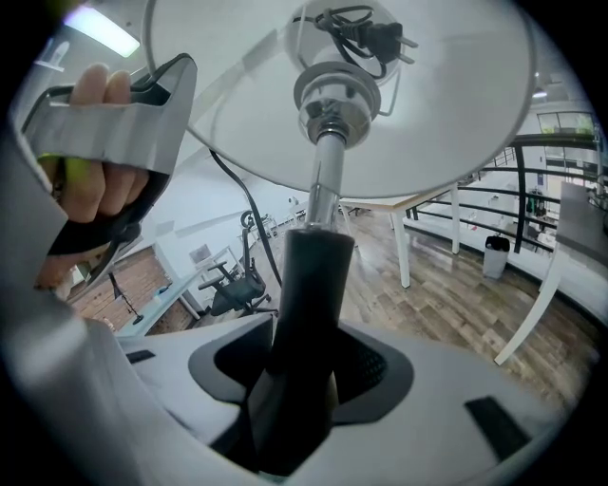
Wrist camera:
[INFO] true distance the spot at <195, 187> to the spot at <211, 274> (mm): 2105
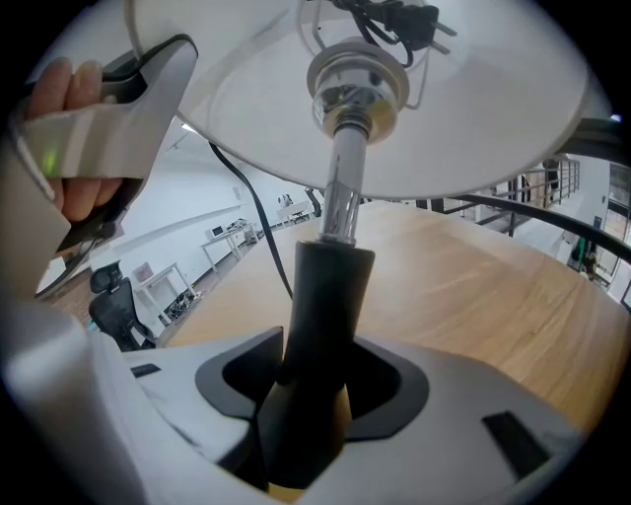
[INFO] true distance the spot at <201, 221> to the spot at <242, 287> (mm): 4029
